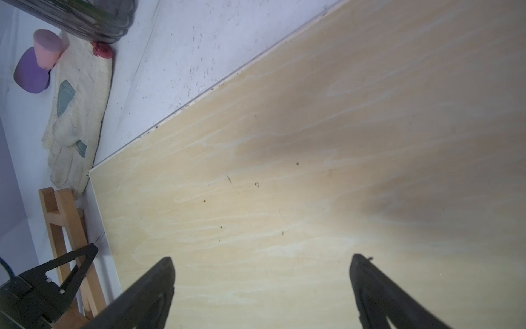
- Is the gripper going to be short of the easel seen at (67, 222) even after moving 6.7 centimetres in the direction it points?
- yes
- Side offset from my fingertips to the easel seen at (67, 222) in cm?
- left 29.7 centimetres
